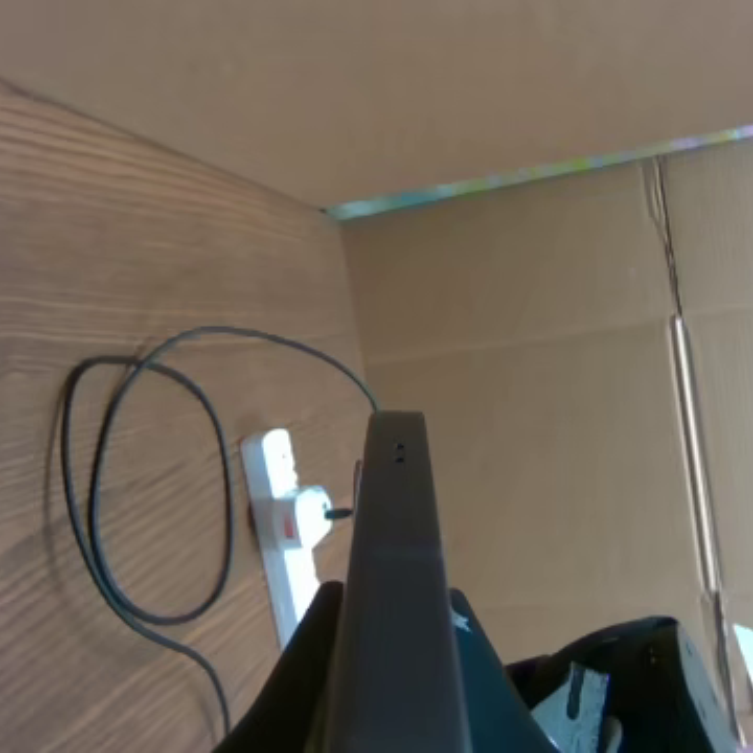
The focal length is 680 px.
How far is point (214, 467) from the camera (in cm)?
57.0
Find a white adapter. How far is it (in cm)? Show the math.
Location: (291, 509)
Opposite edges: (260, 542), (328, 529)
Size in the image = √((328 − 260)² + (542 − 529)²) = 69 px
True size ≈ 6.2 cm
Depth = focal length × true size / size in the image = 680 × 6.2 / 69 = 61.1 cm
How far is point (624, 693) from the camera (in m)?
0.245
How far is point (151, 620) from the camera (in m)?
0.459
